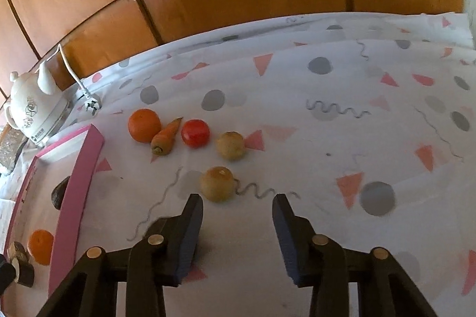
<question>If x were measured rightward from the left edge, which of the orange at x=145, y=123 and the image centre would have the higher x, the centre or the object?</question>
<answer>The centre.</answer>
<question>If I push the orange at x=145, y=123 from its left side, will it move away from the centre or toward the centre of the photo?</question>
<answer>Toward the centre.</answer>
